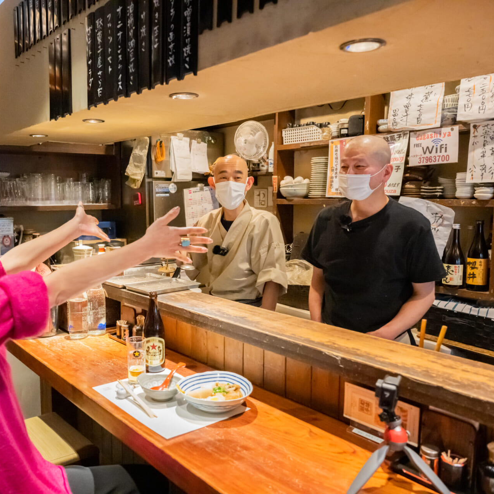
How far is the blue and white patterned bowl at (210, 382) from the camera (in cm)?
171.9
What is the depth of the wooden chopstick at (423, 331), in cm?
198.7
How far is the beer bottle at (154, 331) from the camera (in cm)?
189.6
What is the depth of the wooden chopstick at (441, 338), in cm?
177.9
